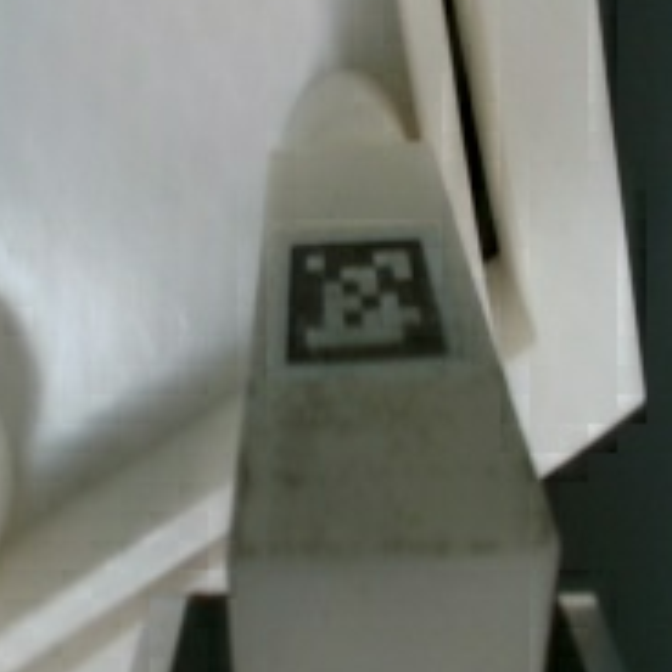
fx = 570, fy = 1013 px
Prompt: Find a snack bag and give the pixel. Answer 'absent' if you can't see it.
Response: absent

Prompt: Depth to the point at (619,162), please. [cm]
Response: 14.2 centimeters

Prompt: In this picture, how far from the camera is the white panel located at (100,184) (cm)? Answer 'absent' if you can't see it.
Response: 13.8 centimeters

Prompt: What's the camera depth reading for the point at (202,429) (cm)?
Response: 15.1 centimeters

